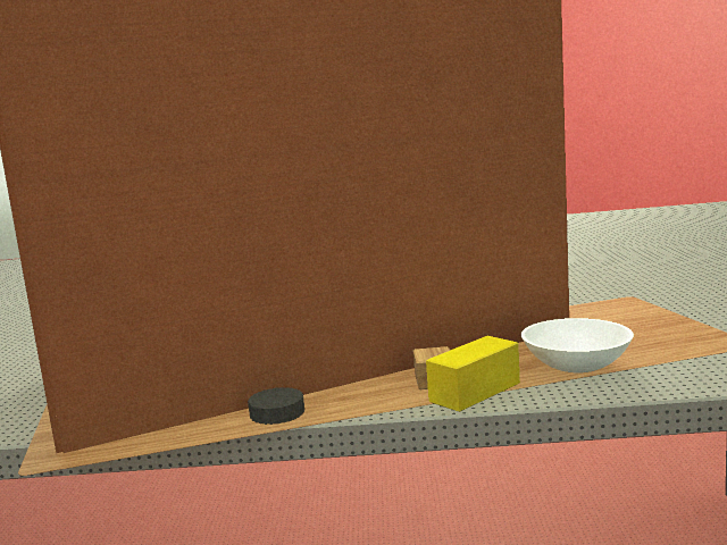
the cap seen at x=276, y=405 depth (from camera): 61.9 centimeters
3D dist the surface at x=293, y=207 to the bowl seen at x=577, y=340: 29.8 centimeters
camera depth of the bowl seen at x=577, y=340: 72.5 centimeters
measured depth of the block seen at x=473, y=372: 61.6 centimeters
the surface at x=556, y=254 camera distance: 76.8 centimeters
distance from camera to the surface at x=479, y=215: 72.2 centimeters
the surface at x=581, y=218 distance from viewpoint: 143.1 centimeters
distance between the surface at x=556, y=254 and the surface at x=124, y=67: 44.3 centimeters
